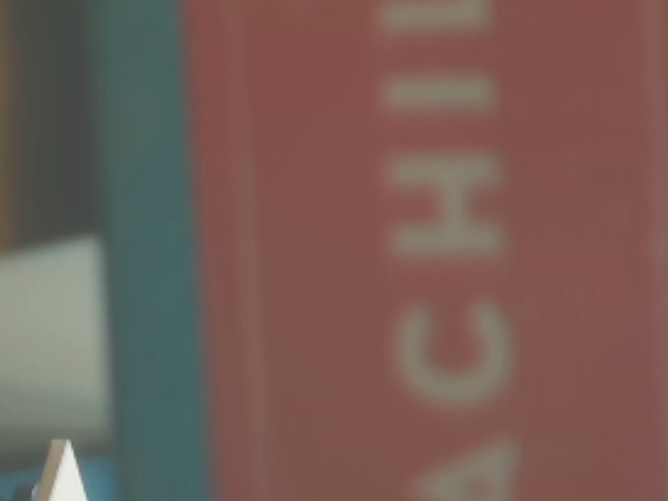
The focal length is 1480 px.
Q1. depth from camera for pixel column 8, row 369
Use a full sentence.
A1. Relative to the camera, pixel column 8, row 369 sits at a depth of 7.2 ft.

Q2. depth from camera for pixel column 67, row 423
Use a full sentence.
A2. Relative to the camera, pixel column 67, row 423 sits at a depth of 7.5 ft.

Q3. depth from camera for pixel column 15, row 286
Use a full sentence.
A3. Relative to the camera, pixel column 15, row 286 sits at a depth of 6.8 ft.

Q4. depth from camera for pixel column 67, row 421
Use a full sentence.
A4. Relative to the camera, pixel column 67, row 421 sits at a depth of 7.5 ft.

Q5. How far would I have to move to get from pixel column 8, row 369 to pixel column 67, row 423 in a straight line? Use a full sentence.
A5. From pixel column 8, row 369 to pixel column 67, row 423 it is 0.5 ft.

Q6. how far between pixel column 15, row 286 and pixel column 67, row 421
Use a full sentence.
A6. The straight-line distance between pixel column 15, row 286 and pixel column 67, row 421 is 1.0 ft.

